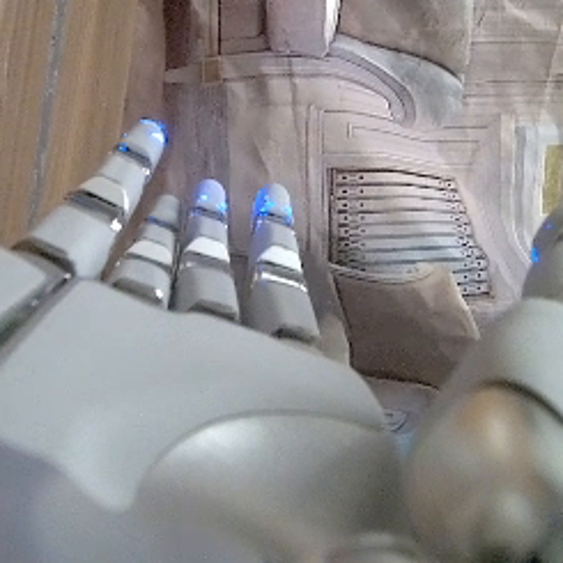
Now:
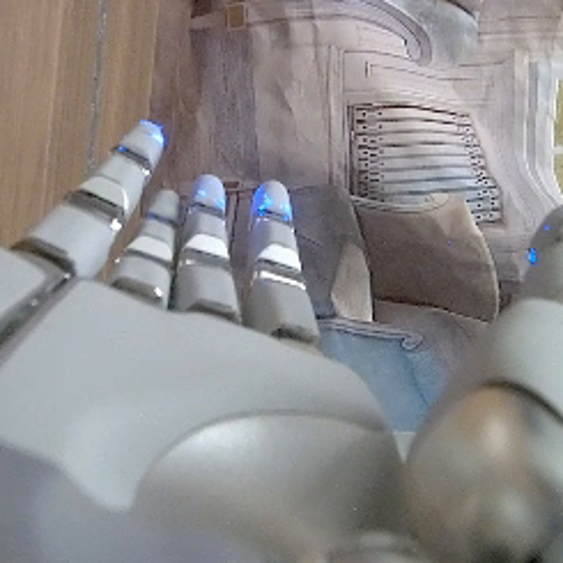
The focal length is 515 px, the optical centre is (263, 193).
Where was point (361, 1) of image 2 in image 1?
[343, 59]
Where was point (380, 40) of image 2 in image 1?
[362, 100]
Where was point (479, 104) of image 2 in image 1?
[464, 168]
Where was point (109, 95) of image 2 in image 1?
[60, 157]
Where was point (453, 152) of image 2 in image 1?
[438, 220]
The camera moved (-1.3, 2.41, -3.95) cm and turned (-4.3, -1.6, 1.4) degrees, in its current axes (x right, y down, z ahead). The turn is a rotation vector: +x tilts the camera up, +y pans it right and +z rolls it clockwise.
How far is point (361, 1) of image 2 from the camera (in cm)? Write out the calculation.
In image 1: (343, 59)
Lens distortion: small, but non-square pixels can throw off triangulation
Estimated depth ~ 60.6 cm
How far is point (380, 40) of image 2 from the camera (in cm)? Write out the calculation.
In image 1: (362, 100)
Lens distortion: small, but non-square pixels can throw off triangulation
Estimated depth ~ 60.2 cm
